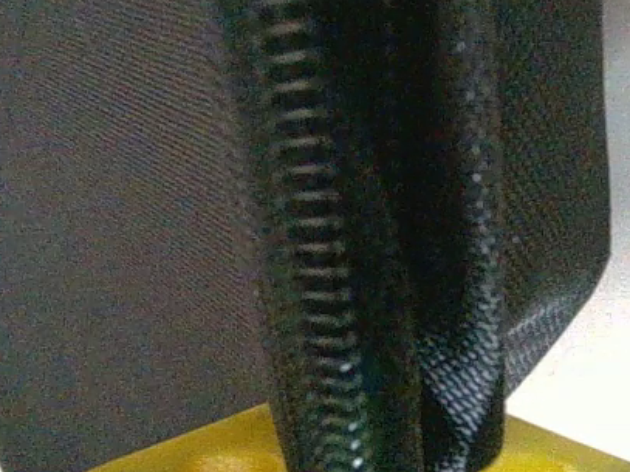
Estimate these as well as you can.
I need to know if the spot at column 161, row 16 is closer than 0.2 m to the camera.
yes
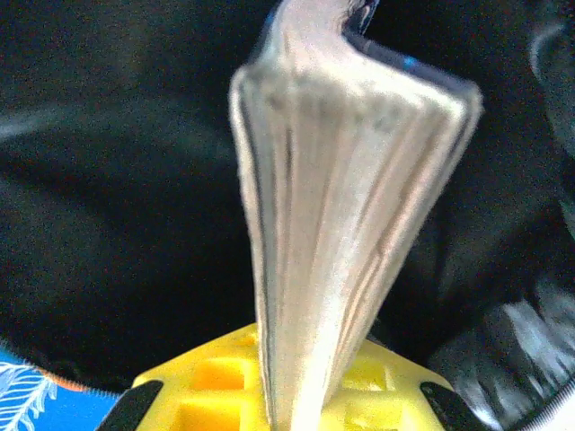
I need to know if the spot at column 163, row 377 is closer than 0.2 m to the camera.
yes
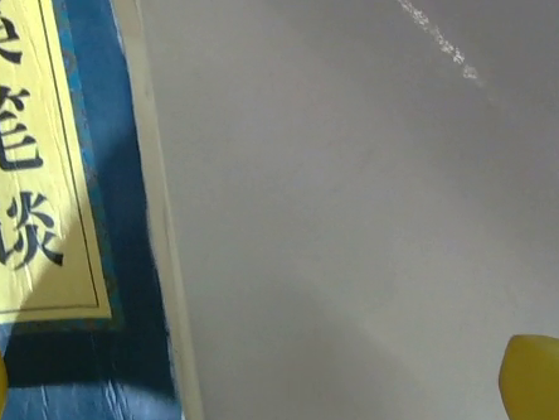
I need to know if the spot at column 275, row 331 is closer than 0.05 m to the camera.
no
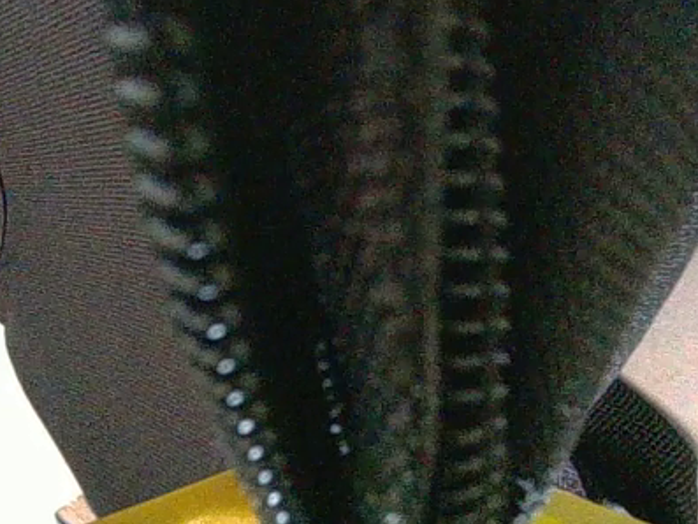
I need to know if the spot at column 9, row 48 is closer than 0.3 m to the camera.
yes
